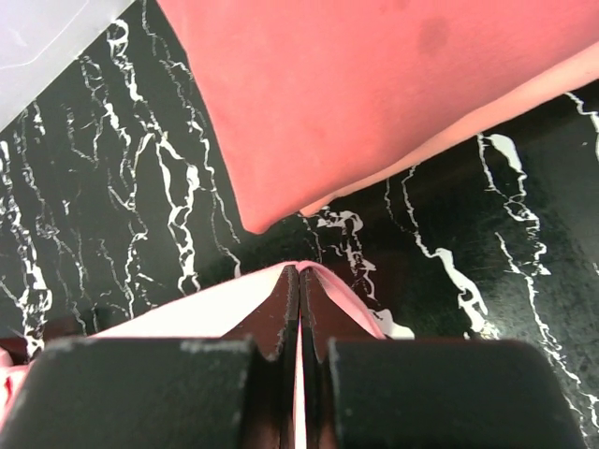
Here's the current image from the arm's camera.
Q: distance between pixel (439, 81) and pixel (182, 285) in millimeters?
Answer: 242
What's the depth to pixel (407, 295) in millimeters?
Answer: 228
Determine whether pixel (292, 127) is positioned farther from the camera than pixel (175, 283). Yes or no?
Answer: no
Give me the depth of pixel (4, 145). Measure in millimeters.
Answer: 409
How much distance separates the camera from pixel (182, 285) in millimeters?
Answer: 299
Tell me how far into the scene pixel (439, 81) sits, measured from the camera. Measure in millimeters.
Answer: 141
